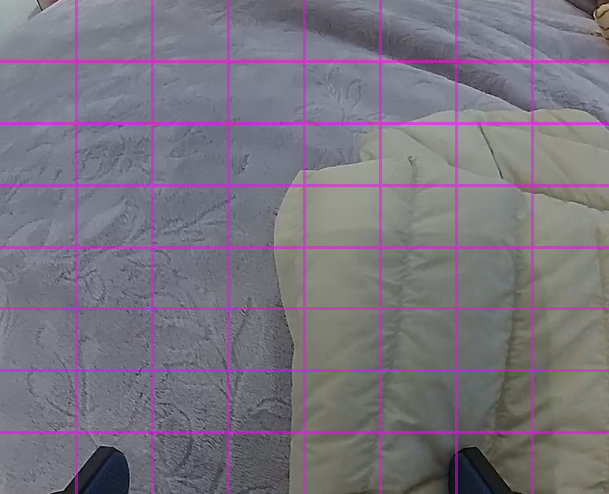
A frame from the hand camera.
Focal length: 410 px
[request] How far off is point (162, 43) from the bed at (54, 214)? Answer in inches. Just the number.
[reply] 8.9
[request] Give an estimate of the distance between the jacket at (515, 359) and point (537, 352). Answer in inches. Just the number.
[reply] 0.3
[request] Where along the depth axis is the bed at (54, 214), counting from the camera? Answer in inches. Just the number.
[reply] 7.9
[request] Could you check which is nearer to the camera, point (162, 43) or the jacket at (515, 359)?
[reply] jacket at (515, 359)
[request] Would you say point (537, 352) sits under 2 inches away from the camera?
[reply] No.
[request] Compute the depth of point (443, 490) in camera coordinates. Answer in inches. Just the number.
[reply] 3.4
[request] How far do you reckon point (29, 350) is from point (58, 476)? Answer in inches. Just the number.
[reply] 2.4
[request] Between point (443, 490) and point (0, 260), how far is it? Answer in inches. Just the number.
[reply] 9.5
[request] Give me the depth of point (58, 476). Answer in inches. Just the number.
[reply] 4.5
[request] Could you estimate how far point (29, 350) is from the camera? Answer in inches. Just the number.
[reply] 5.9
